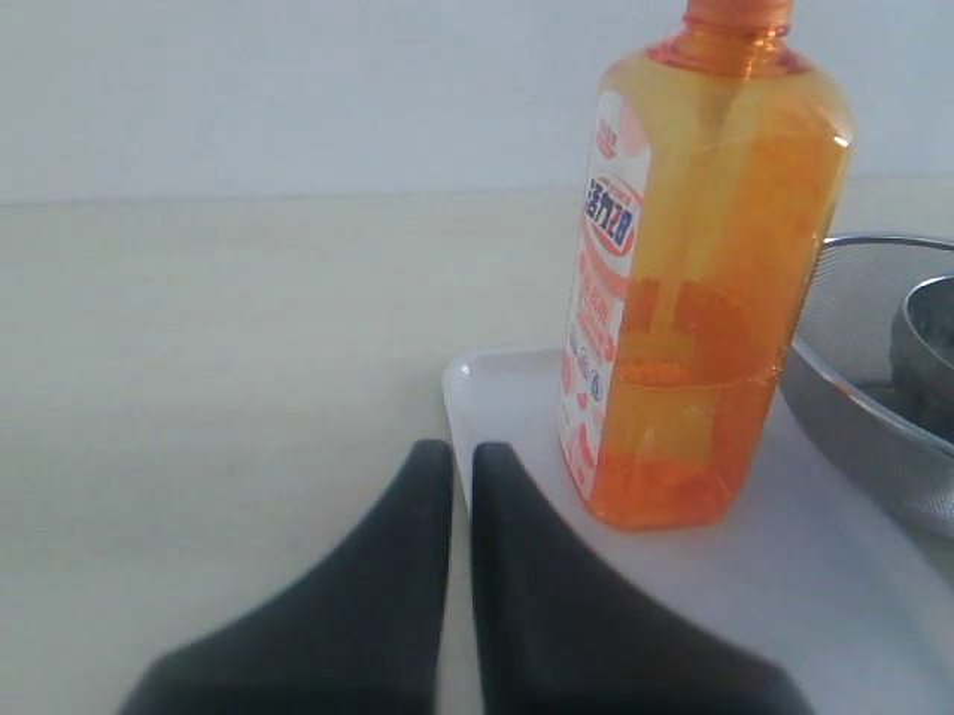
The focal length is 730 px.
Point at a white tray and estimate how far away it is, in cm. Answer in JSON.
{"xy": [810, 580], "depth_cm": 33.3}
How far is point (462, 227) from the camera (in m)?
0.63
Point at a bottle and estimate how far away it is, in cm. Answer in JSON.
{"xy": [723, 133], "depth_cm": 24.8}
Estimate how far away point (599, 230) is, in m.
0.29
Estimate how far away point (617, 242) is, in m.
0.28
